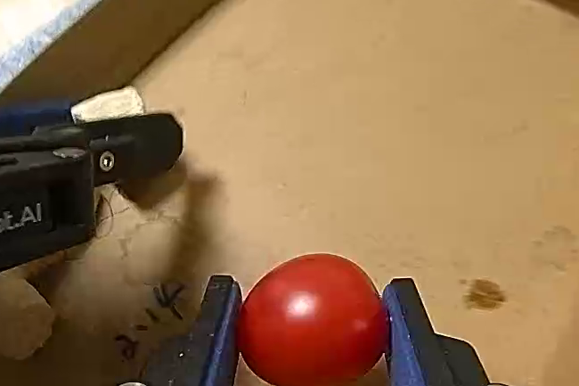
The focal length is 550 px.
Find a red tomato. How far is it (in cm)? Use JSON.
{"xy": [312, 324], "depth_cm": 10.5}
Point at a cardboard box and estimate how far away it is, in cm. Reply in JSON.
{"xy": [445, 92], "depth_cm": 19.1}
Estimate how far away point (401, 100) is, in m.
0.192
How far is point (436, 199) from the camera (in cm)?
16.6
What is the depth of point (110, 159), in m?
0.143
